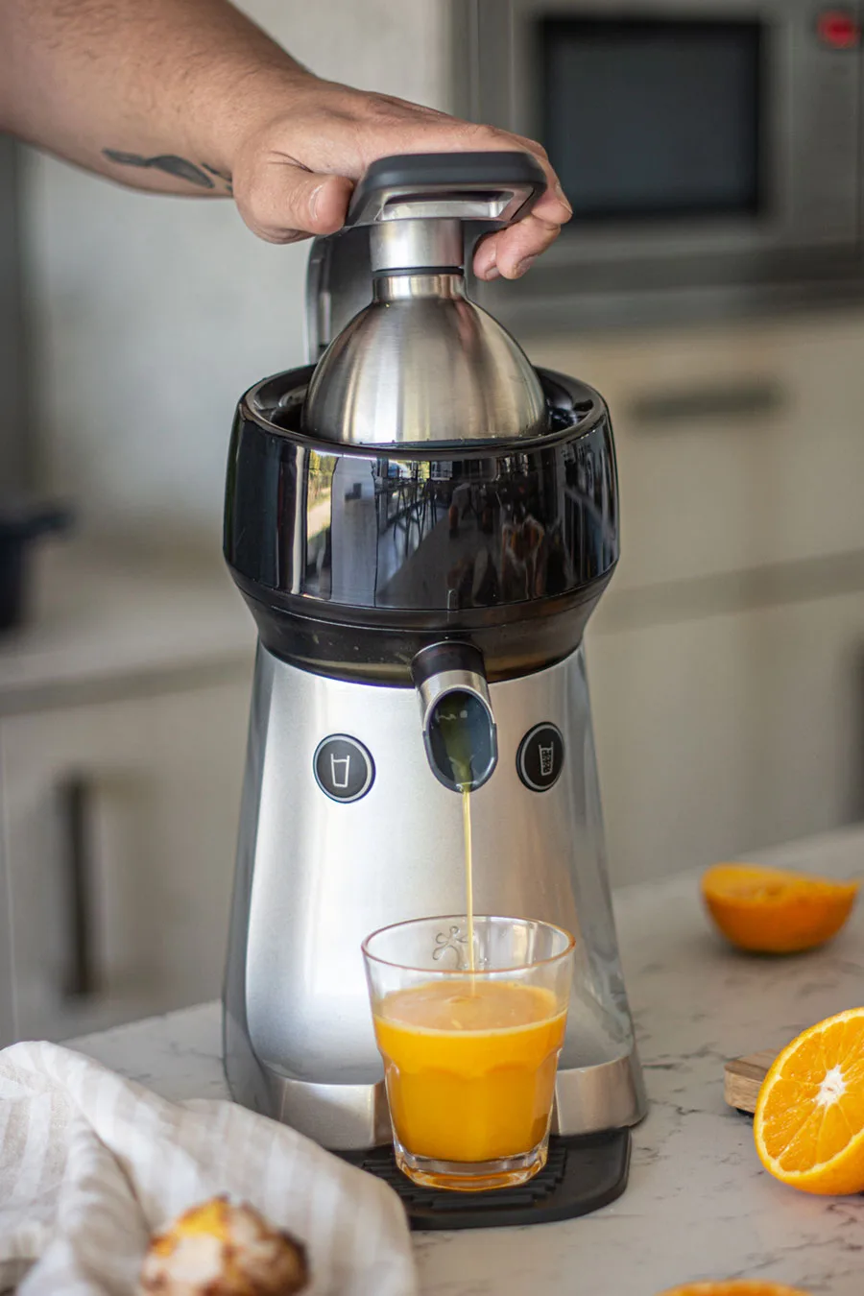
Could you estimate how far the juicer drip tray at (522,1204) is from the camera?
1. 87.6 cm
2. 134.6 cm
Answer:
1.
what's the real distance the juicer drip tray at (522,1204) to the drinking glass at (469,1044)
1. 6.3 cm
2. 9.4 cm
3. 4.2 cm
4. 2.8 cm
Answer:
1.
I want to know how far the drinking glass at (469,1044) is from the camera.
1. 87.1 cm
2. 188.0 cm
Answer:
1.
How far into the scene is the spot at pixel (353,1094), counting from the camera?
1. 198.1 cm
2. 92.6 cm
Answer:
2.
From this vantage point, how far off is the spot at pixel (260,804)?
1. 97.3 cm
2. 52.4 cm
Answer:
1.
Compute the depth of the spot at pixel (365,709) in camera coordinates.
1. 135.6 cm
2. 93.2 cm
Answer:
2.
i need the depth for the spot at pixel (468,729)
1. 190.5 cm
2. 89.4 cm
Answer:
2.
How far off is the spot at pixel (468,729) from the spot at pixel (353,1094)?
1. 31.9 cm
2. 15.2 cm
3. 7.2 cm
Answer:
2.
